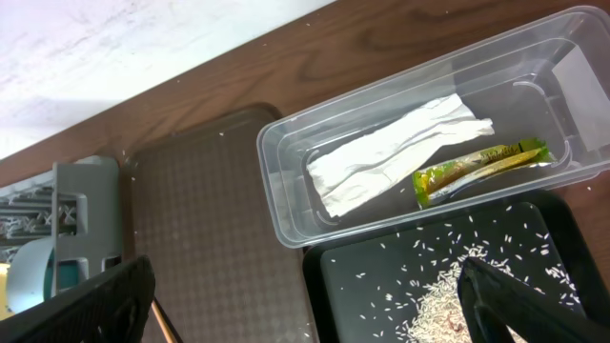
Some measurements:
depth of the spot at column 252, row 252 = 16.6 inches
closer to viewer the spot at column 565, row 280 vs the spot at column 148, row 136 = The spot at column 565, row 280
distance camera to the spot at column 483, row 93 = 13.8 inches
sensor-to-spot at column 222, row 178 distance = 18.0 inches
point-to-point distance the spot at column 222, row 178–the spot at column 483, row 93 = 14.0 inches
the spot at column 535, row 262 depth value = 12.3 inches
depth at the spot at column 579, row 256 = 11.7 inches
